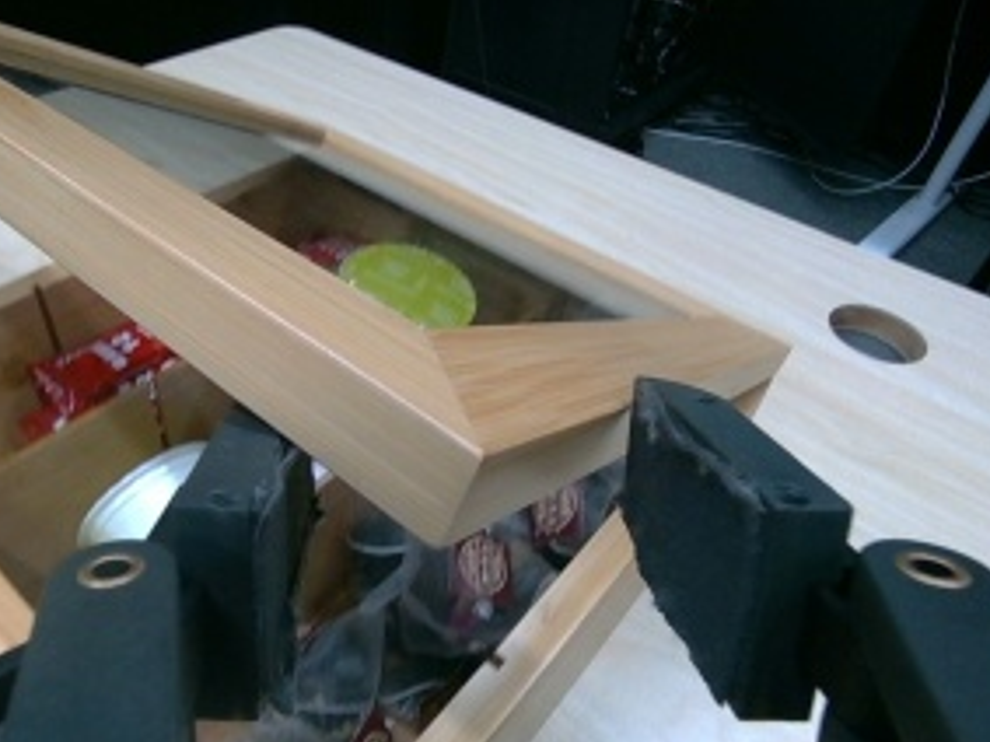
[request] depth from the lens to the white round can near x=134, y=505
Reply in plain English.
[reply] The white round can near x=134, y=505 appears at a camera distance of 9.1 inches.
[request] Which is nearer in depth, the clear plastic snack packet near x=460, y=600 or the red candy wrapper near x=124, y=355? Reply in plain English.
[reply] Looking at the clear plastic snack packet near x=460, y=600 and the red candy wrapper near x=124, y=355, the camera sits closer to the clear plastic snack packet.
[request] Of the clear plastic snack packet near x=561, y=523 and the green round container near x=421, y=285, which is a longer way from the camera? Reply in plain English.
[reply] When the clear plastic snack packet near x=561, y=523 and the green round container near x=421, y=285 are compared by camera distance, the farther is the green round container.
